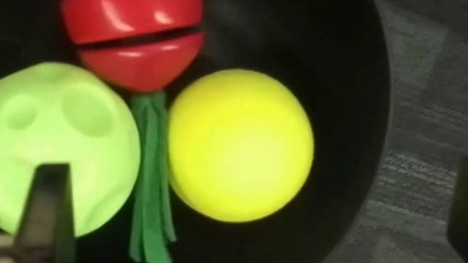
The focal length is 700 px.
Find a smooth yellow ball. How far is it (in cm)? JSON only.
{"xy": [238, 120], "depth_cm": 26.6}
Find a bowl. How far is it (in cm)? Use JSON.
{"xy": [293, 28], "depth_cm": 29.6}
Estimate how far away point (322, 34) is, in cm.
28.7
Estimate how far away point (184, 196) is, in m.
0.284
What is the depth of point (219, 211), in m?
0.278
